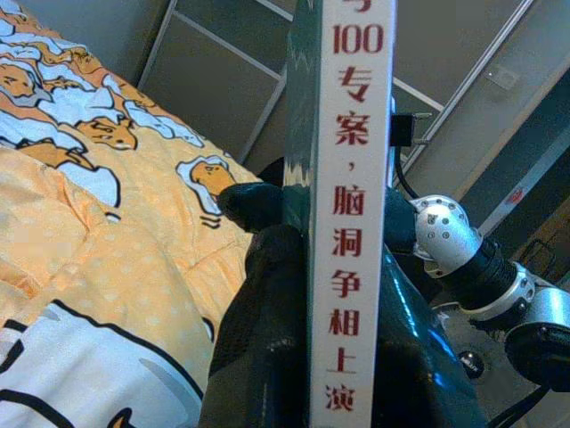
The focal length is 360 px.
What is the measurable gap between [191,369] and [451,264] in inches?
10.11

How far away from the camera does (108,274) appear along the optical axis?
37.6 centimetres

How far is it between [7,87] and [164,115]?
0.337 metres

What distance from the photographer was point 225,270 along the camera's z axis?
55.0cm

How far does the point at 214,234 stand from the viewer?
0.609 meters

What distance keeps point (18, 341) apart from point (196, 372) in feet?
0.482

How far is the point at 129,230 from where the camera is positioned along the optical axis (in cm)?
46.8

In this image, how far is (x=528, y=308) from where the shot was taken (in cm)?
31.8

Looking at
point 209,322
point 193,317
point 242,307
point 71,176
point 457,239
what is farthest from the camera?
point 71,176

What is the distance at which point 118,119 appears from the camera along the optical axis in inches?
30.91

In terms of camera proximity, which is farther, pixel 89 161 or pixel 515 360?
pixel 89 161

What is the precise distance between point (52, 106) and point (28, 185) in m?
0.362

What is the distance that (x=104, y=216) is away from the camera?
45.7 centimetres

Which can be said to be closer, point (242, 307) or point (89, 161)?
point (242, 307)

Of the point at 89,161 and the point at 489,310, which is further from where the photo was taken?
the point at 89,161

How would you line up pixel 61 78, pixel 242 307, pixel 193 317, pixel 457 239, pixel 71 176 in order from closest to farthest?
1. pixel 242 307
2. pixel 457 239
3. pixel 193 317
4. pixel 71 176
5. pixel 61 78

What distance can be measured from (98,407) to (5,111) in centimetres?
53.6

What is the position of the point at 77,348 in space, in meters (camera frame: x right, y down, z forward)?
(-0.160, 0.096, 0.274)

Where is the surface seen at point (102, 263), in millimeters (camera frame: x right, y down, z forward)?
(-199, 46, 386)

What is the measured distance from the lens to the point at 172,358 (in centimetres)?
32.8

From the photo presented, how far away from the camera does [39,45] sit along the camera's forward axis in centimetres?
86.4

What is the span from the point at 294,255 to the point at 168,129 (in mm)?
876

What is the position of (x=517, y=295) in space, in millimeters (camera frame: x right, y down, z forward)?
(198, 65, 316)
